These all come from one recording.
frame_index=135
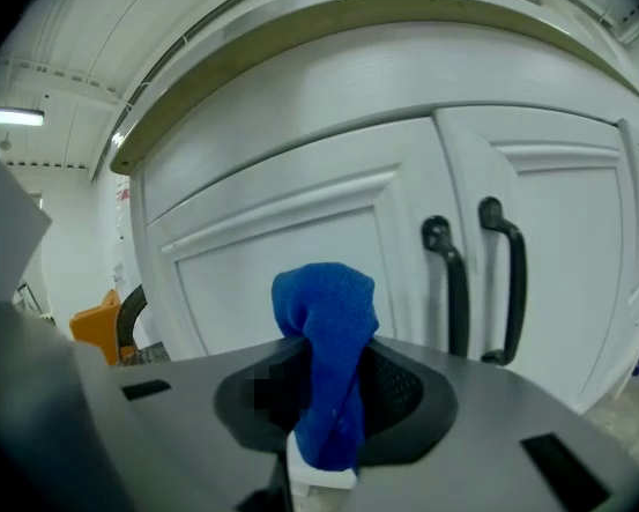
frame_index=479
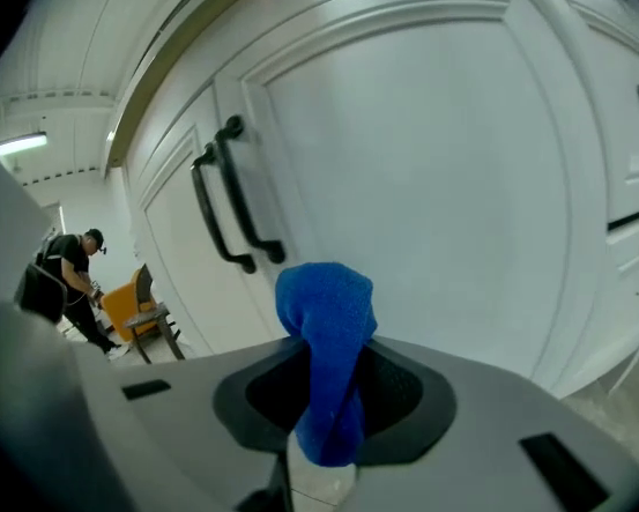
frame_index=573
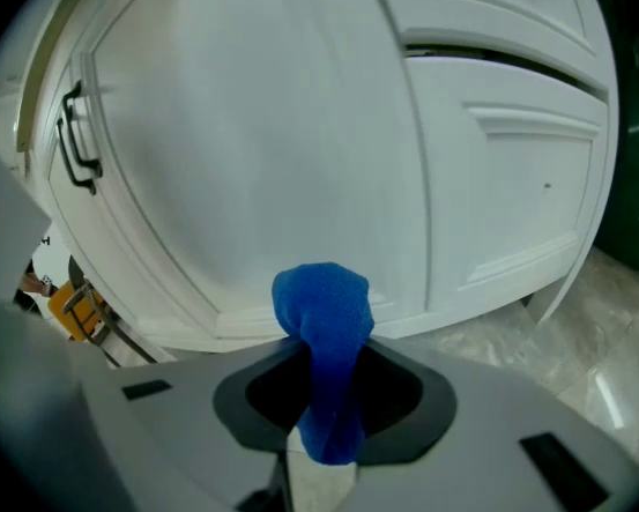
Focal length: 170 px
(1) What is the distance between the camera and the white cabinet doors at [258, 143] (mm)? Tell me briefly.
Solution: Looking through the camera, the white cabinet doors at [258, 143] is about 100 mm away.
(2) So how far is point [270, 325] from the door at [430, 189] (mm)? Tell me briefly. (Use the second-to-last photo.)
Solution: The Euclidean distance from point [270, 325] to the door at [430, 189] measures 202 mm.
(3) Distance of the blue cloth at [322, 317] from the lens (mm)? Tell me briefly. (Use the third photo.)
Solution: From the lens, the blue cloth at [322, 317] is about 82 mm away.
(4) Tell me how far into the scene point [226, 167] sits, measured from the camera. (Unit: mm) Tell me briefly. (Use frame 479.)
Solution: The range from the camera to point [226, 167] is 107 mm.
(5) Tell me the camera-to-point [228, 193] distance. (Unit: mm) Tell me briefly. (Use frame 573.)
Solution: Measured from the camera, point [228, 193] is 122 mm away.
